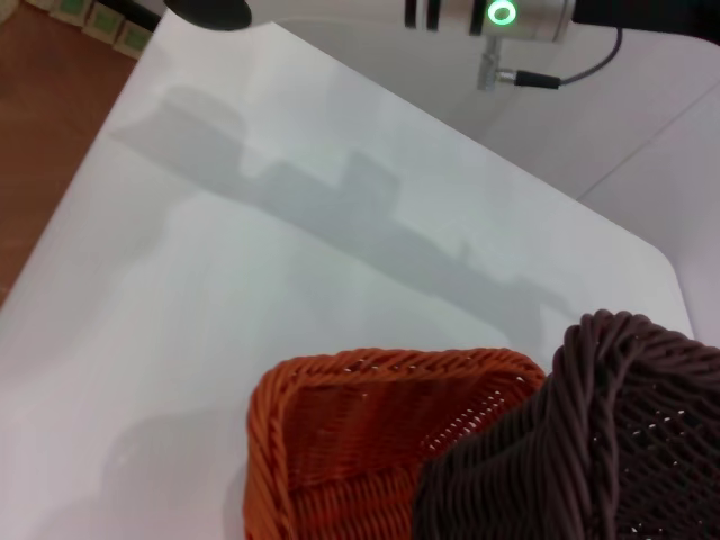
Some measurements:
What depth would a depth sensor at the camera report for point 9,252? Tell me briefly.
About 123.5 cm.
What is the true 3D distance from point 461,416 to point 57,300? Tell me briefly.
Just about 23.5 cm.
What's the camera depth reading for point 461,416? Tell me briefly.
Maybe 40.5 cm.
How far is point 9,252 to point 77,248? Tell me briefly.
Straight line: 97.0 cm.
Please report the distance between the lens and point 57,300. Tell me briefly.
36.8 cm, roughly.
Measure the straight-line distance from point 225,461 to point 539,273. Tell me briefly.
I get 37.0 cm.
Tell me how far into the scene point 77,248 sits, measured from the camera. Tell me briefly.
The depth is 39.1 cm.
Between point 539,273 and point 225,461, which is further from where the shot was taken? Tell me briefly.
Point 539,273.
